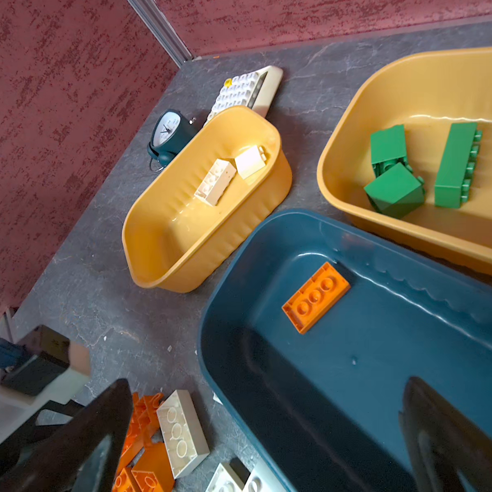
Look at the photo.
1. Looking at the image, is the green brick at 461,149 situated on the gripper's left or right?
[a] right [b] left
[a]
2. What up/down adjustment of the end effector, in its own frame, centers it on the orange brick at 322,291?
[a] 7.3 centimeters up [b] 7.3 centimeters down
[b]
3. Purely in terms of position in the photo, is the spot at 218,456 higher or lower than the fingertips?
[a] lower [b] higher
[a]
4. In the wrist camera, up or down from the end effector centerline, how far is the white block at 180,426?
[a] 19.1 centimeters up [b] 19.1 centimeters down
[b]
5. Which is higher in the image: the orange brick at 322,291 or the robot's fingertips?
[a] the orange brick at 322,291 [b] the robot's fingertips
[a]
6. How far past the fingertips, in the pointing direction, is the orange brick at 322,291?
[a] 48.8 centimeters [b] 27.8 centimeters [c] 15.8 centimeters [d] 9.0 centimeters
[c]
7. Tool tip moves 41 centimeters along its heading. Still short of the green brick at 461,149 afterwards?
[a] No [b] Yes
[a]
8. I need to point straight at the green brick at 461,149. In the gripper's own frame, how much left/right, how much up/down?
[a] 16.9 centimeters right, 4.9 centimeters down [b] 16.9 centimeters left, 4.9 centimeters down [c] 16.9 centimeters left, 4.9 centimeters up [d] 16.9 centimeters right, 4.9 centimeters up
[d]
